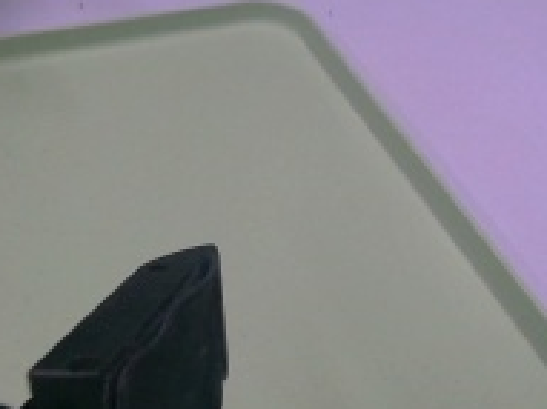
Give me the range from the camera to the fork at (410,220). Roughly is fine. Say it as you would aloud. Not in this picture
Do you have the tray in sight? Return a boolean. True
